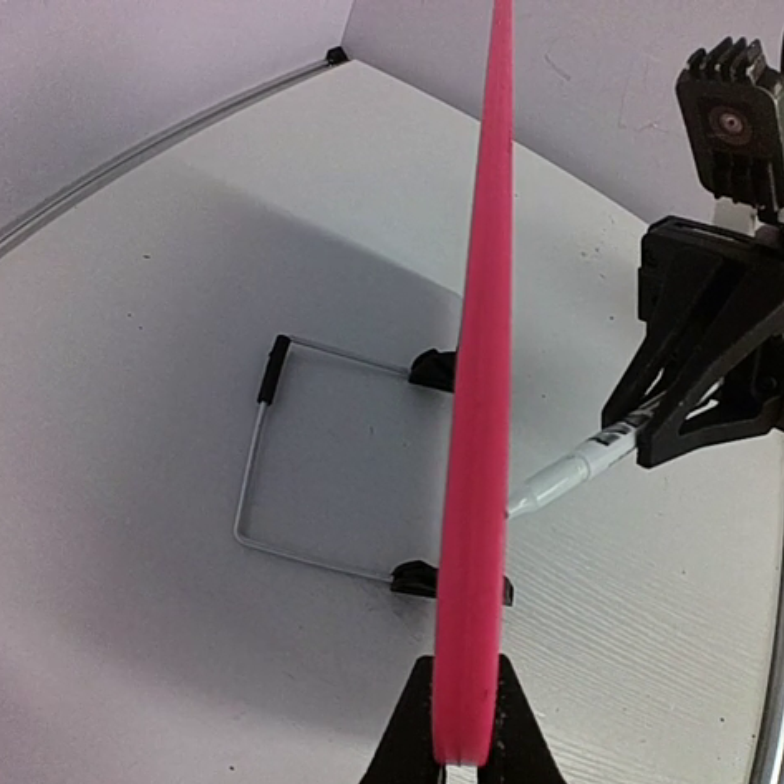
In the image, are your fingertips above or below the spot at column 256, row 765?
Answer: above
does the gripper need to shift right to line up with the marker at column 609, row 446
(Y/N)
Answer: Y
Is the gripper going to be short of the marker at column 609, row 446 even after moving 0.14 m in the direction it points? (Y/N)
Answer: N
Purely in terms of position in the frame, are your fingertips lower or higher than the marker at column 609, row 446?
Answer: lower
